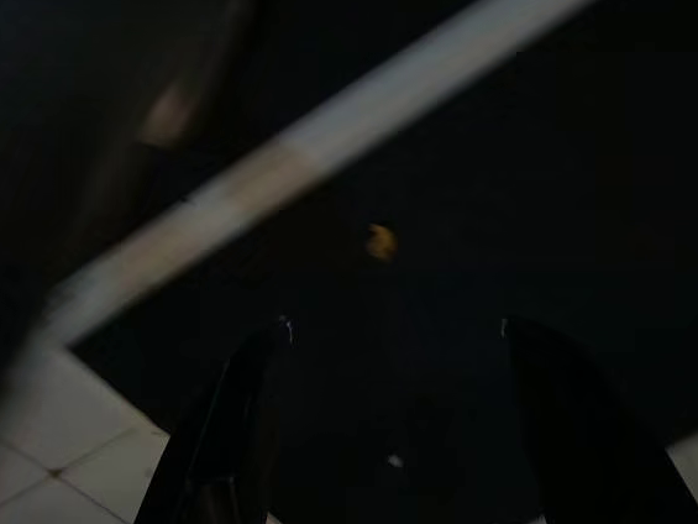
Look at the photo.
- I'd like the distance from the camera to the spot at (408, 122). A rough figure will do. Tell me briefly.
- Around 17 inches.
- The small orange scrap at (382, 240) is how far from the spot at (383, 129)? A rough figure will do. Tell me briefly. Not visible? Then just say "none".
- Best guess: 4 inches.
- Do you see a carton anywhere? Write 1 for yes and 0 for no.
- 0
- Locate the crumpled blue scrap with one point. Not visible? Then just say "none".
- none
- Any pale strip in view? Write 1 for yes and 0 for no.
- 1
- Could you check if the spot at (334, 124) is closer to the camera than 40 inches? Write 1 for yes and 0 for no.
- 1
